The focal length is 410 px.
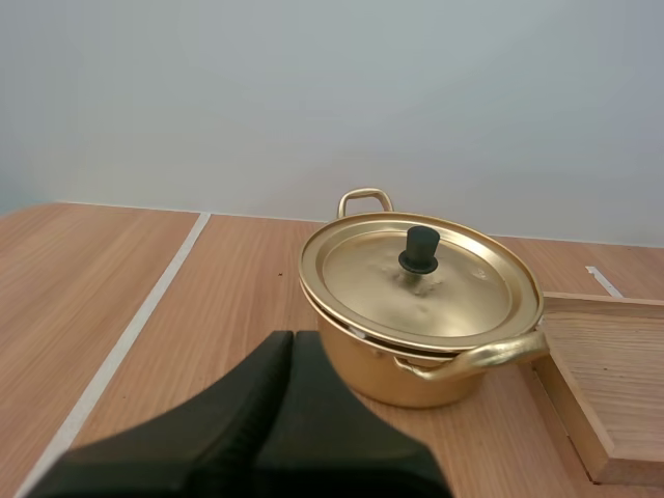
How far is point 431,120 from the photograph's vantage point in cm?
43.0

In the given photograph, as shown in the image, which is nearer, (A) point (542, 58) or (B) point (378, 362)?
(B) point (378, 362)

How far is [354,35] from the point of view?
0.39 meters

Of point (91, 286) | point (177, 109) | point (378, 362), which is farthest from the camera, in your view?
point (177, 109)

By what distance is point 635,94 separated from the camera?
413 millimetres

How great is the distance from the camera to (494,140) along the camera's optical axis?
44.0 cm

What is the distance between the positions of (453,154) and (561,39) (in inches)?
5.71

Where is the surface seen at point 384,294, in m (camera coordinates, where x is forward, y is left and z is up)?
(0.260, -0.029, -0.030)

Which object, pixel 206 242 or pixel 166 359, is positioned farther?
pixel 206 242

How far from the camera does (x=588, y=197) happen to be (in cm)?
47.5

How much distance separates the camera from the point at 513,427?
0.26 m

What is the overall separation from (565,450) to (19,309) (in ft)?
1.36

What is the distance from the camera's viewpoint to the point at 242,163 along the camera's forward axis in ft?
1.50

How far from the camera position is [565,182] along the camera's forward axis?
465 millimetres

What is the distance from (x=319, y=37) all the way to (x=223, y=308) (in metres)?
0.27

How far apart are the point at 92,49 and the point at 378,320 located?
0.39 metres

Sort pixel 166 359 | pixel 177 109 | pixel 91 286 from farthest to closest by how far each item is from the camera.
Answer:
pixel 177 109
pixel 91 286
pixel 166 359

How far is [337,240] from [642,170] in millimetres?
382

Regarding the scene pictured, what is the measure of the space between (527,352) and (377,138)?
301 millimetres

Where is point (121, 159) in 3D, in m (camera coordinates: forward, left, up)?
(0.456, 0.247, 0.101)

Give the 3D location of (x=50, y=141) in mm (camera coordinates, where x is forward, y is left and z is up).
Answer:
(446, 323, 119)

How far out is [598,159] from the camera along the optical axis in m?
0.45

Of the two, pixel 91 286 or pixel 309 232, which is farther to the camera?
pixel 309 232
